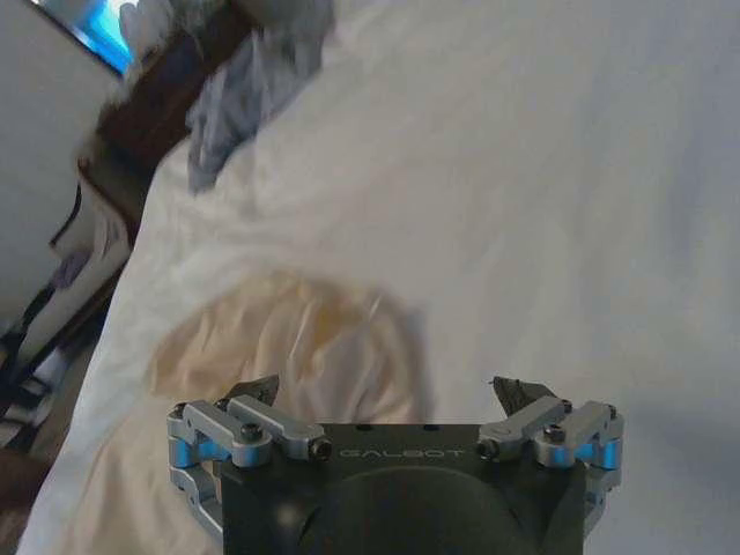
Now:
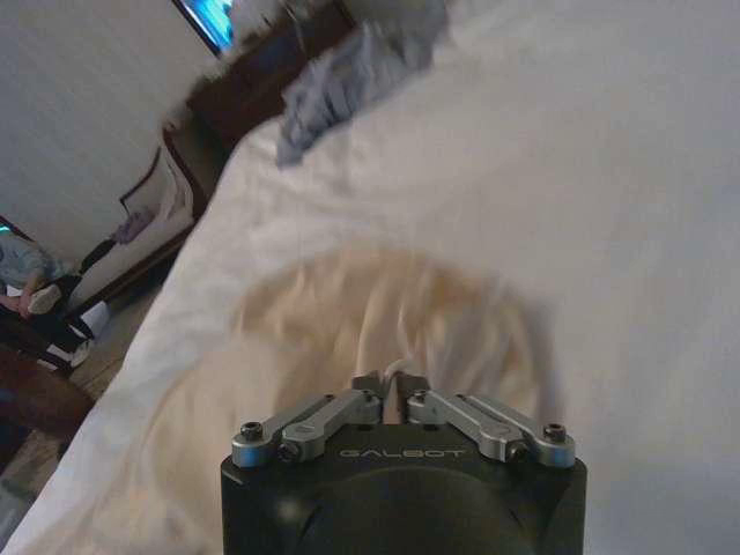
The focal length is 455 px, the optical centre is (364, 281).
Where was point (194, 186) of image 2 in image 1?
[125, 217]
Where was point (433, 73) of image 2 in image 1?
[323, 77]
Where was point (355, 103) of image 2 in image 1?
[255, 118]
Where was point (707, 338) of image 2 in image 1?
[535, 324]
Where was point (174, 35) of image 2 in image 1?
[68, 64]
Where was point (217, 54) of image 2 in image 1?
[119, 77]
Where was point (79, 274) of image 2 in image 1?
[21, 331]
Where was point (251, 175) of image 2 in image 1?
[169, 204]
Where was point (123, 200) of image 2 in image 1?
[53, 244]
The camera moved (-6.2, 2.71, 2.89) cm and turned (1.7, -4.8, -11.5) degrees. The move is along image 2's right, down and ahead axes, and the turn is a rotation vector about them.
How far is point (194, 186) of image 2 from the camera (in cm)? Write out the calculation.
Same point in image 1: (125, 217)
Lens distortion: small
Without the rotation = (125, 217) rotated by (-1.7, 4.8, 11.5) degrees = (188, 192)
Parallax in x = 188 - 194 = -6 px, too small to triangulate
Depth ≈ 287.6 cm
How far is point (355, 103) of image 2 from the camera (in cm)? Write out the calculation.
Same point in image 1: (255, 118)
Lens distortion: small
Without the rotation = (255, 118) rotated by (-1.7, 4.8, 11.5) degrees = (328, 121)
Parallax in x = 328 - 355 = -27 px
Pixels from centre = 328 - 364 = -36 px
Depth = (focal length * move right - pixels from centre * move ahead) / parallax = (455 * (-6.2) - (-36) * 2.89) / (-27) = (-2821 - (-104.04)) / (-27) = -2716.96 / (-27) = 100.6 cm
